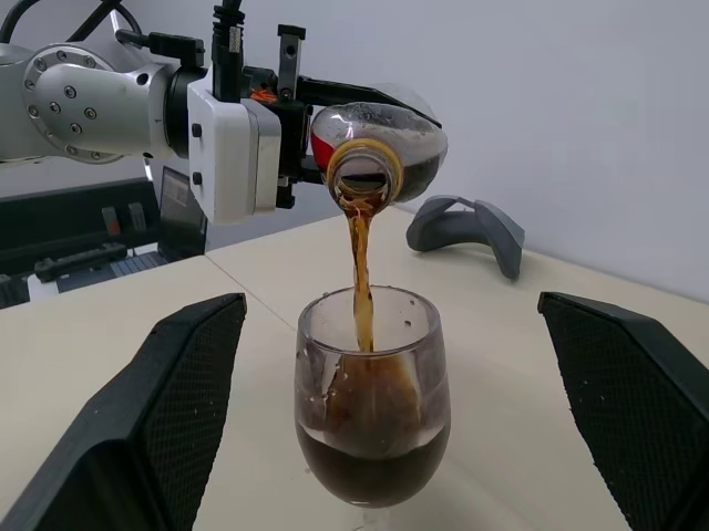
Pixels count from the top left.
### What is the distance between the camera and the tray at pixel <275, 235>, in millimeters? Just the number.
no tray visible

